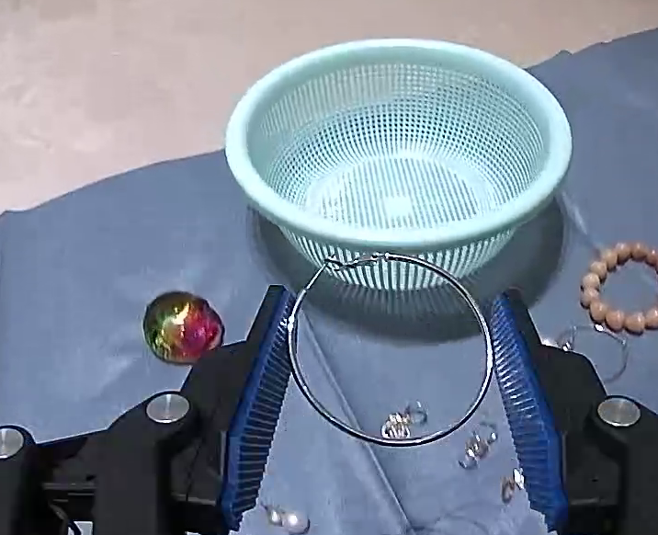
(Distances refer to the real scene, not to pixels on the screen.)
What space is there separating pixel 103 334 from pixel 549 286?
0.27 m

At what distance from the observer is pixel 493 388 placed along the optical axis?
0.937 feet

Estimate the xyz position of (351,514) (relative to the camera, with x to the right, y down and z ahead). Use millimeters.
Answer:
(8, 117, 248)

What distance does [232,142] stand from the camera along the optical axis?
1.041 ft

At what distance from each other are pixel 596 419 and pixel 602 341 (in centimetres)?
24.9

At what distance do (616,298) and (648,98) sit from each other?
23.2 cm

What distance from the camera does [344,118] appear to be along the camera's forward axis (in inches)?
15.86

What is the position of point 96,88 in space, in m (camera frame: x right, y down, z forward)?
(-0.238, -0.168, 0.512)

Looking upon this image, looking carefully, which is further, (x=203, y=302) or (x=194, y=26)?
(x=194, y=26)

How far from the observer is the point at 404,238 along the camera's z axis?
25.8cm

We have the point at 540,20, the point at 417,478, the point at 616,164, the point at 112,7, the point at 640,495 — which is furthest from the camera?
the point at 112,7

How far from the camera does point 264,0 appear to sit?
0.62 metres

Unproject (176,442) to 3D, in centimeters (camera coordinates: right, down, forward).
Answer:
(-2.2, 2.6, 7.7)

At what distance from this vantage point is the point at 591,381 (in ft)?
0.28

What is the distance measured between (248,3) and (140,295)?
17.17 inches

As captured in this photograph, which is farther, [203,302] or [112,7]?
[112,7]

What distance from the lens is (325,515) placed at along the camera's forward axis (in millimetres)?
249

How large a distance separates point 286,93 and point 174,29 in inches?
11.97

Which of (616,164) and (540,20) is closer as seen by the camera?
(616,164)

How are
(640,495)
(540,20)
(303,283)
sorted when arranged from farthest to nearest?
(540,20), (303,283), (640,495)

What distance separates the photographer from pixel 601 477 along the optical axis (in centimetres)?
6.9

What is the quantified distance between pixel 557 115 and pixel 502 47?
0.759 feet

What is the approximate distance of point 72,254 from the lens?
0.37 metres
